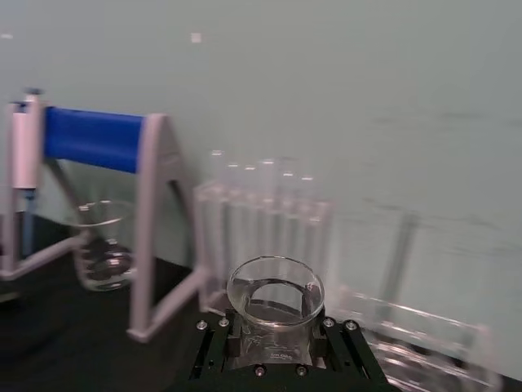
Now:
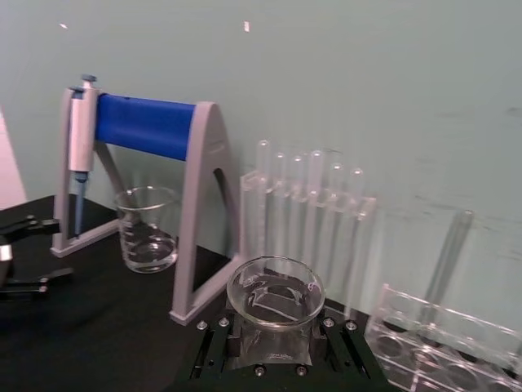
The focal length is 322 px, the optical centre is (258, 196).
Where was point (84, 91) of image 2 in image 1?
[27, 104]
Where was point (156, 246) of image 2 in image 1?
[115, 261]
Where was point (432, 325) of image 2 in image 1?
[387, 322]
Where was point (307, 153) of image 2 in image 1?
[259, 161]
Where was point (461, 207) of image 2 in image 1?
[406, 207]
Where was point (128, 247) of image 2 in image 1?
[84, 265]
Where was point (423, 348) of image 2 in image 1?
[380, 345]
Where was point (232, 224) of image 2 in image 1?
[191, 236]
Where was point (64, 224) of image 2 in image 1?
[12, 245]
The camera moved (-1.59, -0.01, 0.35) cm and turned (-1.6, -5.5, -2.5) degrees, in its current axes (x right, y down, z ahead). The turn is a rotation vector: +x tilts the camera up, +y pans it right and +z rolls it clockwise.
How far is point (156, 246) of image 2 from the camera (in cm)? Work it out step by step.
Same point in image 1: (115, 261)
Lens distortion: small
Without the rotation = (115, 261) rotated by (1.6, 5.5, 2.5) degrees = (149, 244)
Disparity in x = 149 - 156 = -7 px, too small to triangulate
Estimated depth ≈ 49.9 cm
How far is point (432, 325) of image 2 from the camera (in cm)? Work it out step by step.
Same point in image 1: (387, 322)
Lens distortion: small
Without the rotation = (387, 322) rotated by (1.6, 5.5, 2.5) degrees = (417, 323)
Disparity in x = 417 - 432 = -15 px
Pixels from centre = 417 - 258 = 159 px
Depth = (focal length · move right - pixels from centre · move ahead) / disparity = (322 · (-1.59) - 159 · 0.35) / (-15) = (-511.98 - 55.65) / (-15) = -567.63 / (-15) = 37.8 cm
